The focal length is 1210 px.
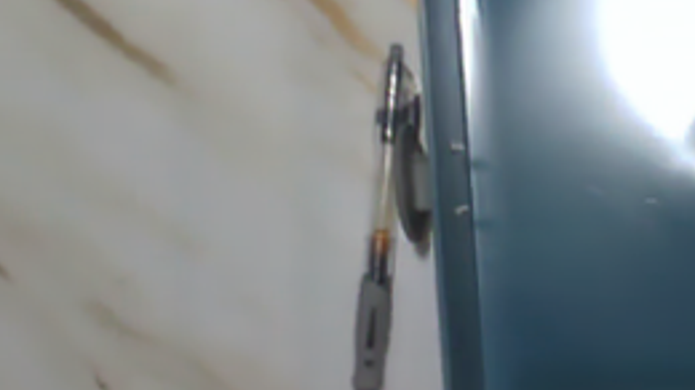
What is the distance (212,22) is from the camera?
0.453 meters

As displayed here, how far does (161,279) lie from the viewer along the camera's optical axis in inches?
17.93

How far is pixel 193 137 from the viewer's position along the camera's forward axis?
0.454 m

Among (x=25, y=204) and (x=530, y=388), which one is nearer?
(x=530, y=388)

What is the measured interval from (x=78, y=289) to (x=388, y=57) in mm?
141

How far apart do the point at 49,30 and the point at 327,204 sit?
119mm

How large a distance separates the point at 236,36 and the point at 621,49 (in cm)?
14.0

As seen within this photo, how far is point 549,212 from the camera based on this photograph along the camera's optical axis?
430mm

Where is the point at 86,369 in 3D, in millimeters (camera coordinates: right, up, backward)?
(-93, -64, -460)

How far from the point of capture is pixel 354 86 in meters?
0.443

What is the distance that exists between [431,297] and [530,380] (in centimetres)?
4.7

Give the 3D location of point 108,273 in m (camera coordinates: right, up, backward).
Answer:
(-0.086, -0.029, -0.459)

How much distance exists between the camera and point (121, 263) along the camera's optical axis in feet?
1.503

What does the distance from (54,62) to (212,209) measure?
7.9 cm

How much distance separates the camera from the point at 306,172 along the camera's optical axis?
0.446 meters

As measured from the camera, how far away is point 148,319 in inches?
17.96

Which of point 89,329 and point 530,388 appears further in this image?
point 89,329

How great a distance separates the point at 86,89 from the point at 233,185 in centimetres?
6.4

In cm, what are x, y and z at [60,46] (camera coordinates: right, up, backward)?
(-10.3, 5.4, -46.2)

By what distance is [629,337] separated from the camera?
1.391ft
